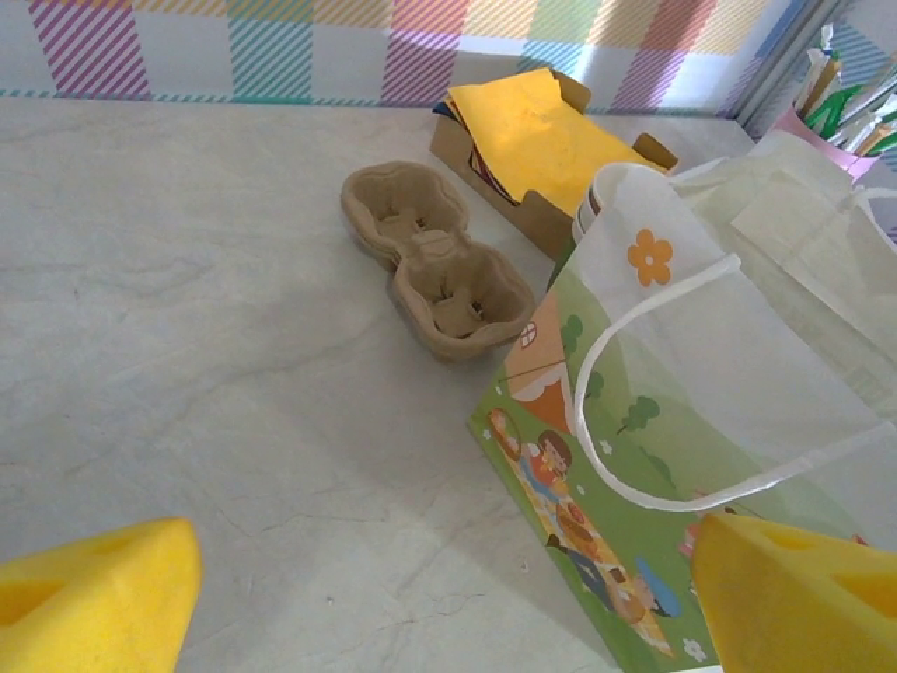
left or right for the brown pulp cup carrier @ x=468, y=302 Answer: right
Is the bag @ x=655, y=389 on the gripper's right or left side? Answer: right
Estimate the distance between the camera and the bag @ x=655, y=389. Measure in centimeters. Digits only. Answer: 25.6
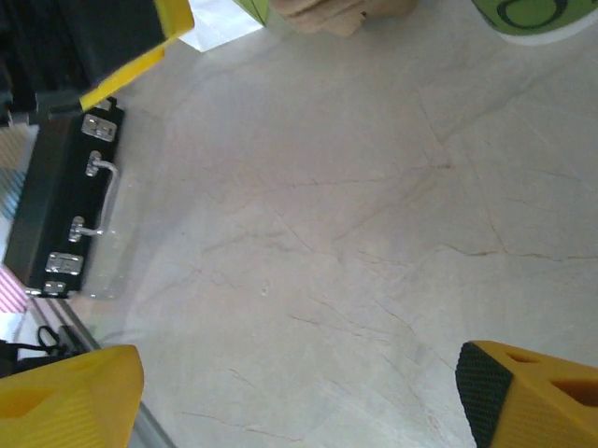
left or right for the green-printed cup @ x=526, y=22 Answer: right
Estimate the distance between the camera and the green-printed cup @ x=526, y=22. Measure in centimeters. Digits only. Answer: 17.2
